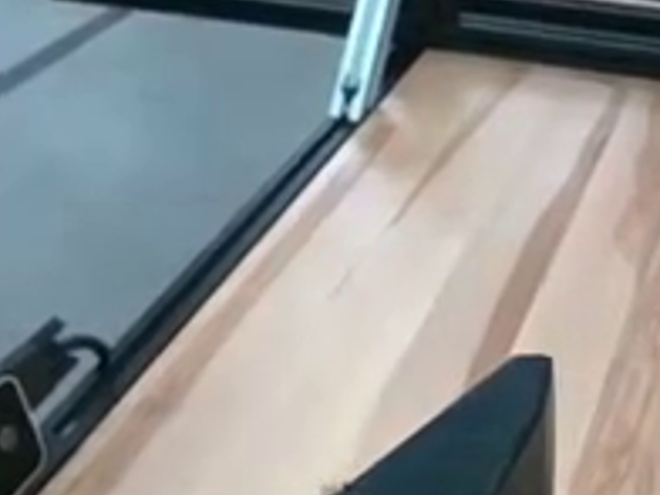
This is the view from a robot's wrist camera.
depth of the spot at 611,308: 49.0 cm
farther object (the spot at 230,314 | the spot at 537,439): the spot at 230,314
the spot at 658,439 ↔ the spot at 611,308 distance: 8.7 cm
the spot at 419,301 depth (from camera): 50.6 cm
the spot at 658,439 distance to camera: 41.8 cm
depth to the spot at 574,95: 66.6 cm
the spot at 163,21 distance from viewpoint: 291.4 cm
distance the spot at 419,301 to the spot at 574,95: 22.7 cm
